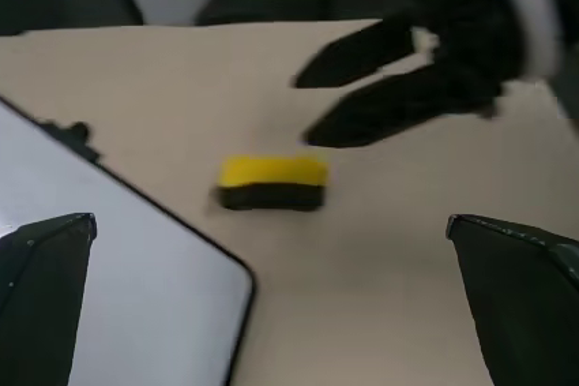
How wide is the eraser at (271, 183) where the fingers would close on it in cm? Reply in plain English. The span of the eraser at (271, 183) from edge to edge is 3.8 centimeters.
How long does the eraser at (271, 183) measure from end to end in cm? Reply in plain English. The maximum extent of the eraser at (271, 183) is roughly 7.3 centimeters.
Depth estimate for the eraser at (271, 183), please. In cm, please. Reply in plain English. In this image, the depth of the eraser at (271, 183) is roughly 36.6 centimeters.
